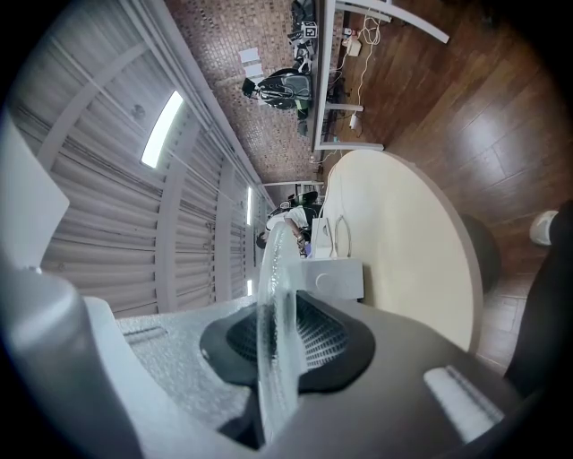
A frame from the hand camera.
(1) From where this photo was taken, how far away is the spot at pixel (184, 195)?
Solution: Estimated at 186.0 centimetres.
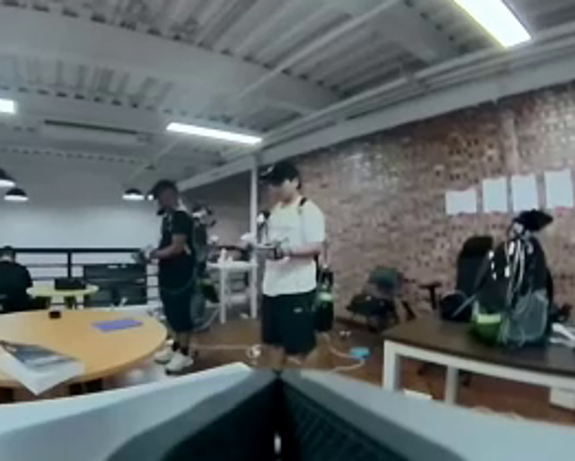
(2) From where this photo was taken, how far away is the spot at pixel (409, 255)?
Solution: Estimated at 298.1 centimetres.
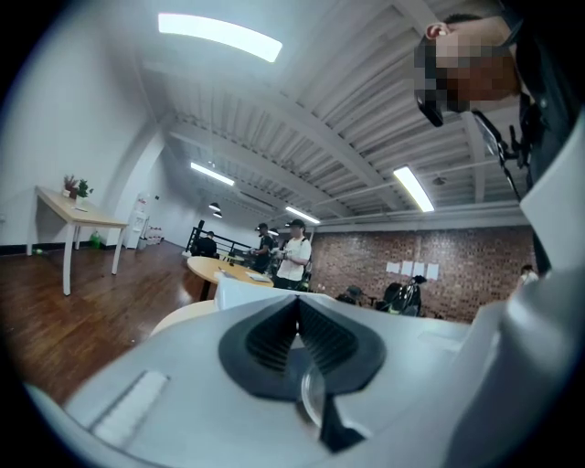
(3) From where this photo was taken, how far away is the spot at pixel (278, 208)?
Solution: Estimated at 443.8 centimetres.
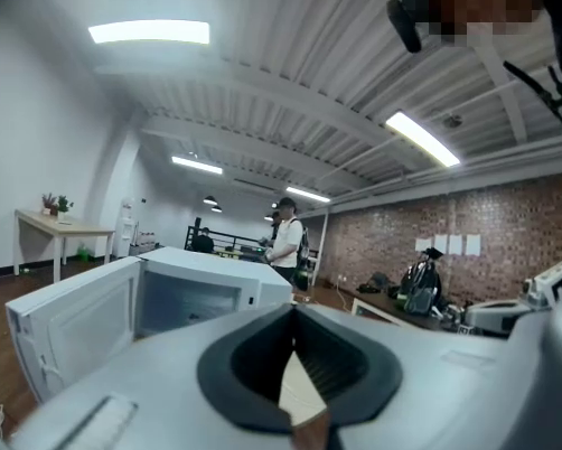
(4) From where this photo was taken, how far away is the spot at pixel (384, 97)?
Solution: Estimated at 136.0 centimetres.
